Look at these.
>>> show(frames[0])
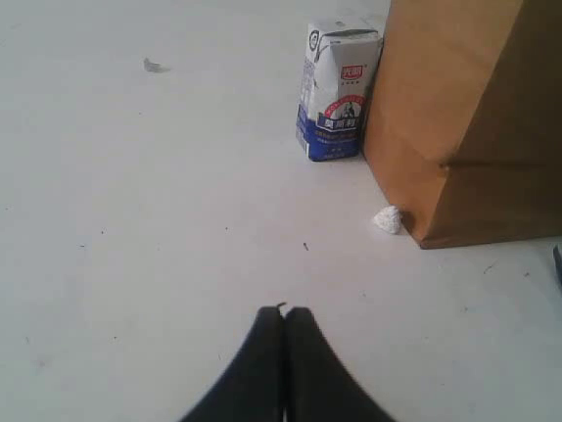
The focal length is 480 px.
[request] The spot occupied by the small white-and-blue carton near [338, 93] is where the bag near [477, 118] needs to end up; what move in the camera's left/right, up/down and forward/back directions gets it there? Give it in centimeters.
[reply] 6.7 left, then 3.5 up, then 8.1 forward
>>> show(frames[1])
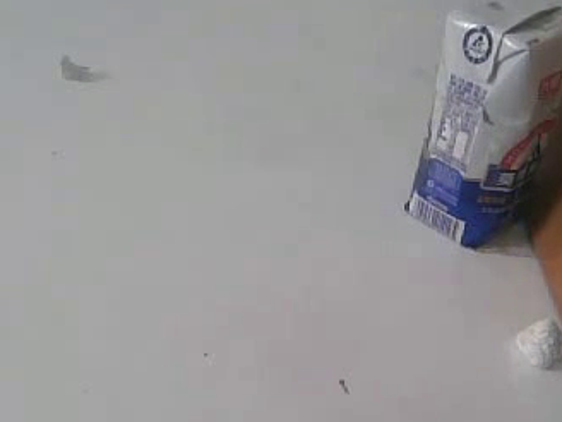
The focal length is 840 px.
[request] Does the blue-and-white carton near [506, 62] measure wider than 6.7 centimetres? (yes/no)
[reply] no
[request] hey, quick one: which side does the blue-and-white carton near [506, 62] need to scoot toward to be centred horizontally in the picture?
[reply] left
